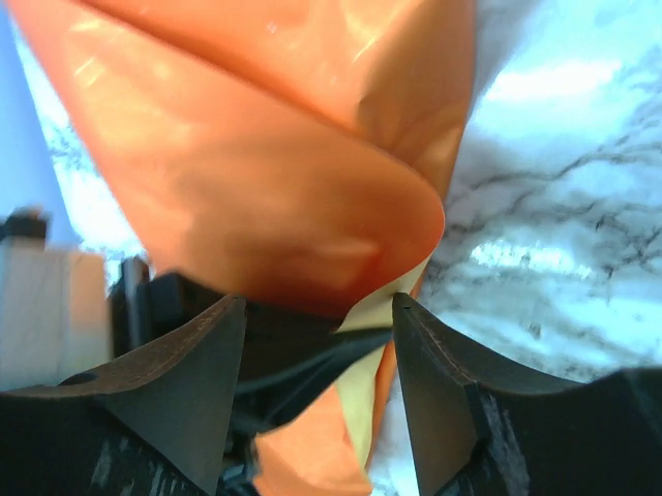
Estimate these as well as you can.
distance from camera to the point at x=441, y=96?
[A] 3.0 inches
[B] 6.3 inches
B
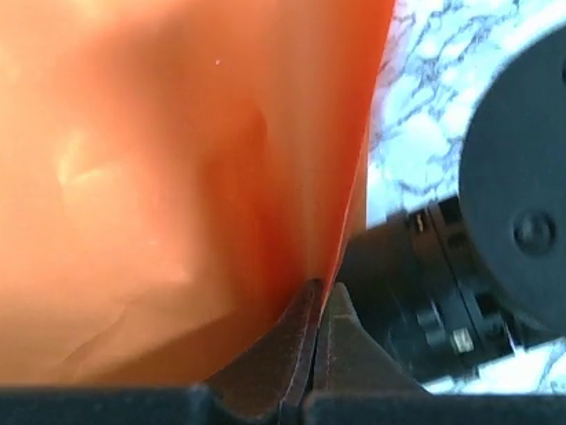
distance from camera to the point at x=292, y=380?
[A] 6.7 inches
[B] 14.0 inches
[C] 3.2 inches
C
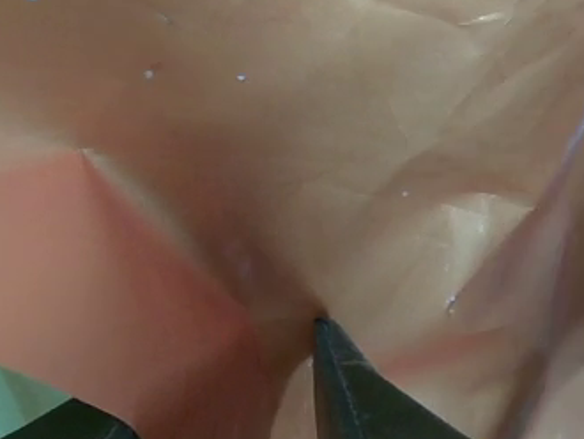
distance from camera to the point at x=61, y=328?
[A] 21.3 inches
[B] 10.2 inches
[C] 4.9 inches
C
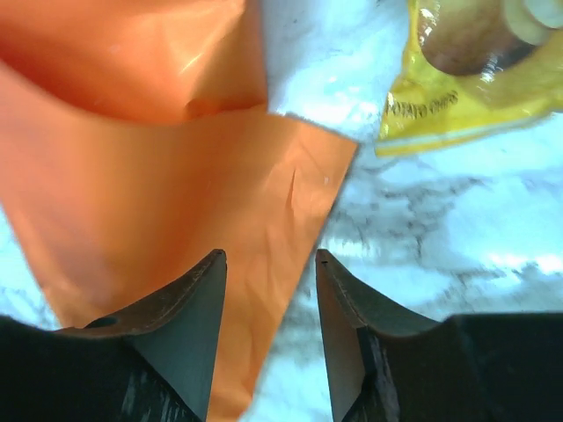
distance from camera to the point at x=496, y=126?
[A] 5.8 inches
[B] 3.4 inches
A
